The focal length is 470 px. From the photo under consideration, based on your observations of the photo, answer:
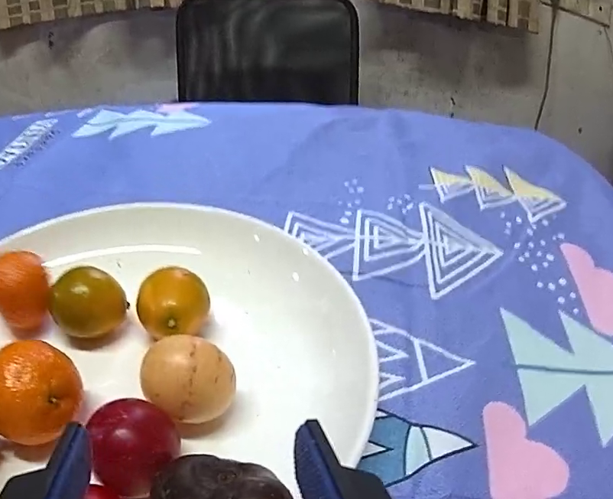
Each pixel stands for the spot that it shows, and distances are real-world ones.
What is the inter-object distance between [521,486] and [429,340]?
0.328ft

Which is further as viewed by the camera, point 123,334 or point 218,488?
point 123,334

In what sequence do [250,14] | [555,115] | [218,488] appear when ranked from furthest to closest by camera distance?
[555,115], [250,14], [218,488]

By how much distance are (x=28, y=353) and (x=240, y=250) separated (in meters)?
0.147

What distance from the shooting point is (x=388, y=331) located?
0.265 m

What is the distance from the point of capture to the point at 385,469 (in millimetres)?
190

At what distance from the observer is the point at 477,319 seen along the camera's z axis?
0.277 meters

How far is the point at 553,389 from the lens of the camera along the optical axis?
234mm

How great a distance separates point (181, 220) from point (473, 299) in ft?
0.644

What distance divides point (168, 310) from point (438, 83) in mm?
1253

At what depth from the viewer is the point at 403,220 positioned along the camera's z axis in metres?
0.359

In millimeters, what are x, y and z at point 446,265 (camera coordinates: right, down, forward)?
(98, 9, 318)

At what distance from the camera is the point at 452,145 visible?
18.98 inches

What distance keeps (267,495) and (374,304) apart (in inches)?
6.42

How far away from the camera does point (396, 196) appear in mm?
390

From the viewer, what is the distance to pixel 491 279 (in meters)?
0.310

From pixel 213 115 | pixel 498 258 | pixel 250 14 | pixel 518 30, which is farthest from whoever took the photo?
pixel 518 30

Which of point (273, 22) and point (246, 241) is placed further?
point (273, 22)

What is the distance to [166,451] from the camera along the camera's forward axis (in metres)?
0.155

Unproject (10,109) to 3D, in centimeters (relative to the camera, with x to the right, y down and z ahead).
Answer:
(-94.2, -50.3, 128.7)

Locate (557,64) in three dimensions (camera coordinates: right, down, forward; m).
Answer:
(0.764, -0.551, 1.167)

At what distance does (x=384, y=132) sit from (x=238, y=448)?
39.9 cm
